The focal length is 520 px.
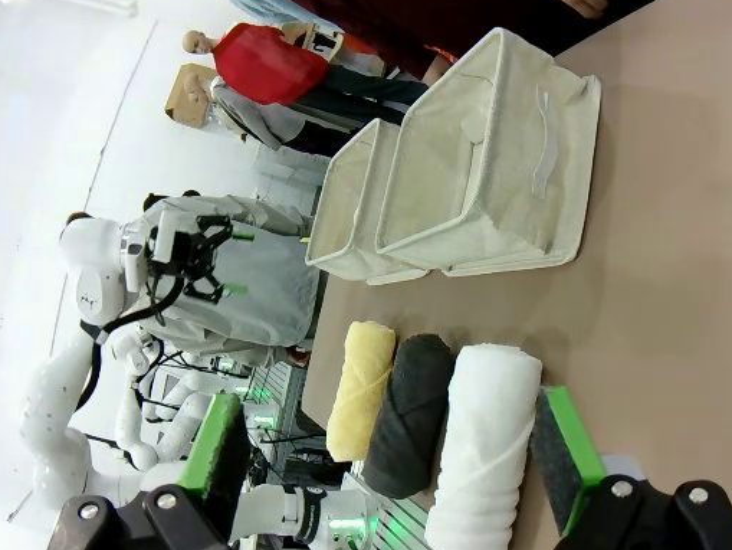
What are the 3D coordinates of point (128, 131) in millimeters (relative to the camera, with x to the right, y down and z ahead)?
(-2281, -1347, 4526)

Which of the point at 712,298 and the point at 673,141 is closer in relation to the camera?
the point at 712,298

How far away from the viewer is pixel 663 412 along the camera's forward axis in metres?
0.348

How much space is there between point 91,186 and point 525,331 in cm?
488.7

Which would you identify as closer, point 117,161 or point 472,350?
point 472,350

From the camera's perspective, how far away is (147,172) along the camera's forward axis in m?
4.630

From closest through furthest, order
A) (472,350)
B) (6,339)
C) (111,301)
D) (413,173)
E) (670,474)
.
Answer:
(670,474)
(472,350)
(413,173)
(111,301)
(6,339)

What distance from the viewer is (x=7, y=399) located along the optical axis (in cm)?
419.9

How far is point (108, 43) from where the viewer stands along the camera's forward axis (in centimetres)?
435.3

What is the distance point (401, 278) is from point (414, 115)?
283 mm

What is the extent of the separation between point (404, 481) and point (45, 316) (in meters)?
4.904

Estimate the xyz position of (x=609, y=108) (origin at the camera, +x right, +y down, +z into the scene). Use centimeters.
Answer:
(25.6, -17.7, 49.5)

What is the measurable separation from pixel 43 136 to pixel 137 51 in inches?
48.15

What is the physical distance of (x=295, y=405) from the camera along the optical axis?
6.930 feet

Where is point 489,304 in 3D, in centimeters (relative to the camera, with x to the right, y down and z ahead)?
(14.9, 3.6, 62.1)

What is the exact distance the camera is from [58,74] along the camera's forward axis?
421.0 cm

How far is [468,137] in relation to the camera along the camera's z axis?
735mm

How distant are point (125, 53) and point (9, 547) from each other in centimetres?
451.0

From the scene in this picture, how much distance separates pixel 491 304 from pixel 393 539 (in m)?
0.600

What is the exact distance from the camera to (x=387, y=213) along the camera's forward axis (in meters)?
0.715

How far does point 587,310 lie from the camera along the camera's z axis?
46.1cm

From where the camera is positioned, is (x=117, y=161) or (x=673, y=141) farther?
(x=117, y=161)

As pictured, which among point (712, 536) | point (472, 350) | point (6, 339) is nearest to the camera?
point (712, 536)
